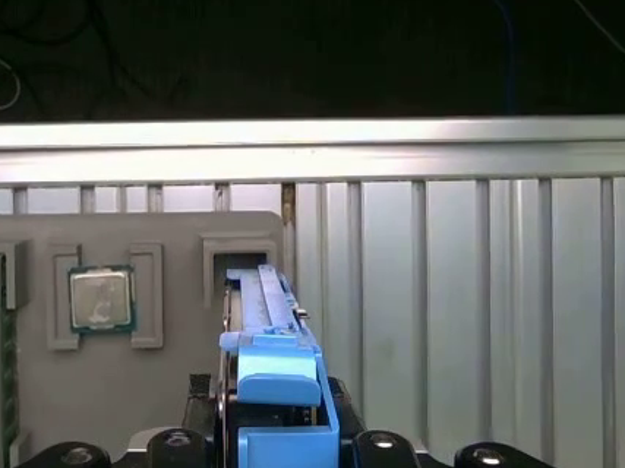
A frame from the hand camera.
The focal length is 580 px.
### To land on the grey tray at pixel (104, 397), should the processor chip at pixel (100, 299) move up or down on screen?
Down

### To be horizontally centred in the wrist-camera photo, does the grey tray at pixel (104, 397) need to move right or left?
Right

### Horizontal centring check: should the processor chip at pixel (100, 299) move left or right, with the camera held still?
Right

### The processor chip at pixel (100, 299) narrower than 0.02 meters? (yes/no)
No

